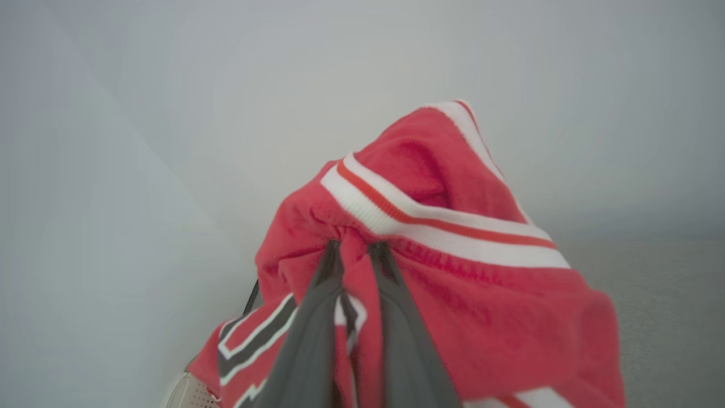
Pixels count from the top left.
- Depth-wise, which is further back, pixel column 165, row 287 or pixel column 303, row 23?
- Pixel column 165, row 287
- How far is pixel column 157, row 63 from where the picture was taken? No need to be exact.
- 43 centimetres
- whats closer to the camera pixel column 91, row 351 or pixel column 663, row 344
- Pixel column 663, row 344
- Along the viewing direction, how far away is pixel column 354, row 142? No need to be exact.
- 47 centimetres
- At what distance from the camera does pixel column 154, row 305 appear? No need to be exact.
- 52 centimetres
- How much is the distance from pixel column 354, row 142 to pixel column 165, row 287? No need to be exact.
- 47 centimetres
